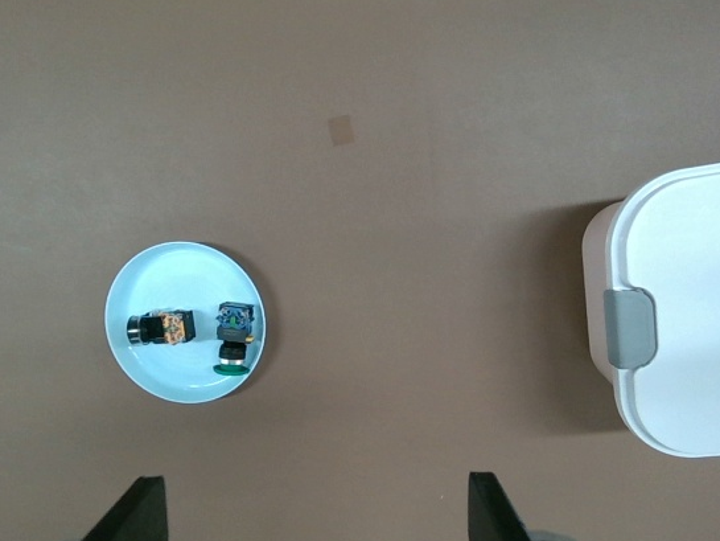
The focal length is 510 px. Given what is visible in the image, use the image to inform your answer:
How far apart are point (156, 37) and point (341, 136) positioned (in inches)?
8.95

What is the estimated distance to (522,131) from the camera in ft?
1.784

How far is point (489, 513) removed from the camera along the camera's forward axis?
0.400 feet

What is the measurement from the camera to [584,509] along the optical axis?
579mm

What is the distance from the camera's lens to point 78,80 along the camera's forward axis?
0.565m

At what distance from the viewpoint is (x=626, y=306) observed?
39.6cm

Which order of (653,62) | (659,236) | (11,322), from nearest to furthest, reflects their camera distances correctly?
(659,236) → (653,62) → (11,322)

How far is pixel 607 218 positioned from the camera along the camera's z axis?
1.430ft

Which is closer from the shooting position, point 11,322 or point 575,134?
point 575,134

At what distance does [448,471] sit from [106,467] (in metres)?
0.414

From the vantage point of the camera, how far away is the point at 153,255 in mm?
572

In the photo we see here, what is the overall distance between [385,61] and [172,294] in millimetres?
346

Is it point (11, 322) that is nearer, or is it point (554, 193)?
point (554, 193)

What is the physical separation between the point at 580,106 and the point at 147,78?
0.463m

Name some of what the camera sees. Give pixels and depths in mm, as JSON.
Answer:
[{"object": "teal cap", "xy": [234, 335], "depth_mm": 553}, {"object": "orange switch", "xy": [160, 328], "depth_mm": 559}, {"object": "light blue plate", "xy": [179, 271], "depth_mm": 577}, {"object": "white box", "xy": [699, 311], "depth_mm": 395}]

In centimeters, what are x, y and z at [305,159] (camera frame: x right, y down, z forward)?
(-5.9, -12.0, 55.9)

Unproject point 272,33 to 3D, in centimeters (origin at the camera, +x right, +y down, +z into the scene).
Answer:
(-9.3, -25.0, 54.9)

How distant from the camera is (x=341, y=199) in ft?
1.841
